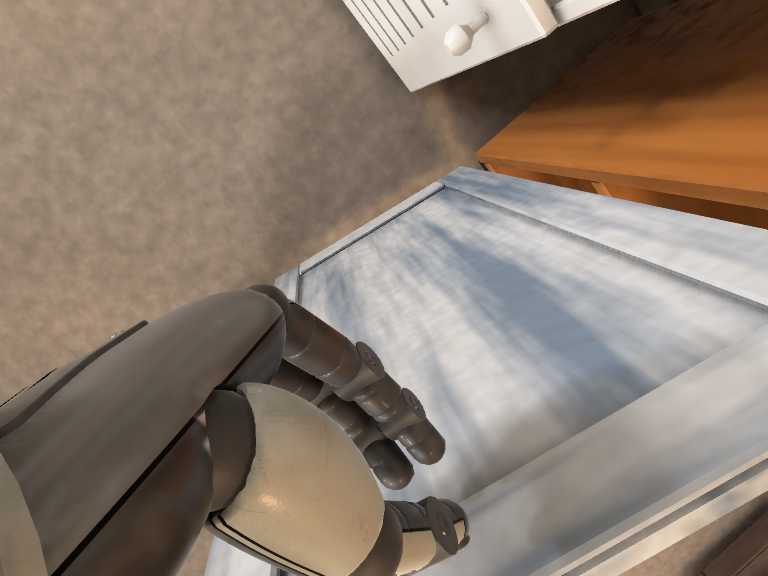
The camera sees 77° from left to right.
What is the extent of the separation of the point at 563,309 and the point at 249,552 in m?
0.211

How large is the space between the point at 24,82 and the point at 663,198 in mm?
721

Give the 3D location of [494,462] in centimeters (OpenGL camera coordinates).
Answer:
(4.4, -6.9, -18.9)

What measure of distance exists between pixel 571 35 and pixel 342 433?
0.739 metres

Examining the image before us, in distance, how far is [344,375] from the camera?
0.444 ft

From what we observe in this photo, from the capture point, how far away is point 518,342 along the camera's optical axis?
24.8cm

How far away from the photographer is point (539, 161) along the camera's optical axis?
463 millimetres

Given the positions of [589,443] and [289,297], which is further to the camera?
[289,297]

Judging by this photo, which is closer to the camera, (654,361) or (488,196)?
(654,361)

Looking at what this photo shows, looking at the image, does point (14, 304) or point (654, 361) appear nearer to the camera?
point (654, 361)

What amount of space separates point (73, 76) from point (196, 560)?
2.559ft

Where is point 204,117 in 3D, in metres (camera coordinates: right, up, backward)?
(-0.235, 0.224, -0.629)

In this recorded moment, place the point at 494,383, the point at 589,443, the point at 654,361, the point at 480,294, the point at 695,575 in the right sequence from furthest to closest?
the point at 695,575 > the point at 480,294 > the point at 494,383 > the point at 654,361 > the point at 589,443

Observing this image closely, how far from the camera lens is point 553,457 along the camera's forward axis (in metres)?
0.169

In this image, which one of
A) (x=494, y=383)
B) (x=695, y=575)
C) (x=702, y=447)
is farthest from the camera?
(x=695, y=575)

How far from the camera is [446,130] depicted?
679 millimetres

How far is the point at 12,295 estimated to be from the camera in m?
0.661

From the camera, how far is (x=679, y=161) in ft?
0.981

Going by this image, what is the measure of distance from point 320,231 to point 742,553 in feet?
3.452

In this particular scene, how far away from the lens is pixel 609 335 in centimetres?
21.6

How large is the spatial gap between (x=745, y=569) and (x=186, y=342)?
1.267 metres

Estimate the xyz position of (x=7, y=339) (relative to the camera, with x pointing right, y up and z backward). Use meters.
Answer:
(-0.532, -0.073, -0.678)

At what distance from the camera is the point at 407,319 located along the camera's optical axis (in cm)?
34.1
